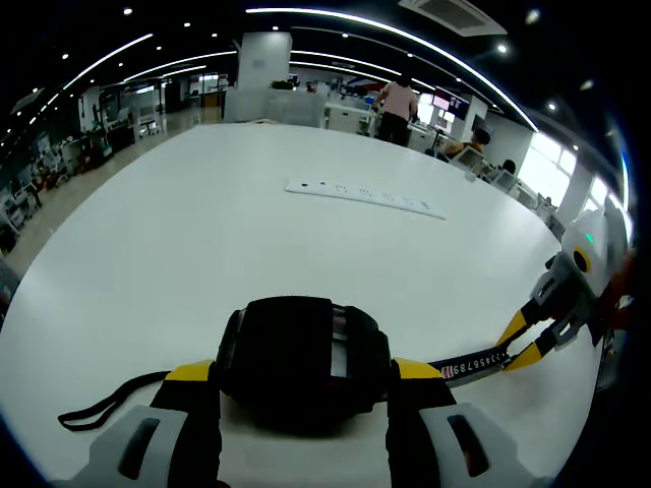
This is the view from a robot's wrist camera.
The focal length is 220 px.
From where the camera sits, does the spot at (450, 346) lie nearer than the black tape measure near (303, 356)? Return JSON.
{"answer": false}
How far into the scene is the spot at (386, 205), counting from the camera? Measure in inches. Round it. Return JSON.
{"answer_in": 13}
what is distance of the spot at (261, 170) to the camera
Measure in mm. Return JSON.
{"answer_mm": 371}
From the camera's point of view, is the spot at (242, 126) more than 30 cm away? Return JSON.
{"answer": true}
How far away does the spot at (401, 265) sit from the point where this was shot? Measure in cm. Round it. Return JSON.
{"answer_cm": 24}
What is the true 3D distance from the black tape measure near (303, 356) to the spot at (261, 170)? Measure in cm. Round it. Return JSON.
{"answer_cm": 37}
